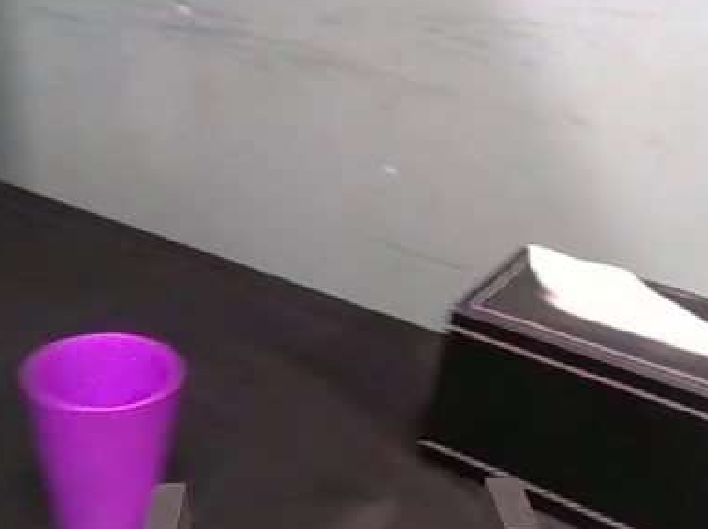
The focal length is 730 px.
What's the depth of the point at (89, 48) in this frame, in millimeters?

Roughly 1013 mm.

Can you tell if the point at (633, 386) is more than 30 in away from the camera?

No.

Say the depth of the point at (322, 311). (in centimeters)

Roughly 56.9 cm.

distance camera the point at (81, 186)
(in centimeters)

Roughly 109.8 cm.

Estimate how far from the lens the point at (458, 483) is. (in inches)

Roughly 15.5 in.

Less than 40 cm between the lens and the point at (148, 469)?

Yes.

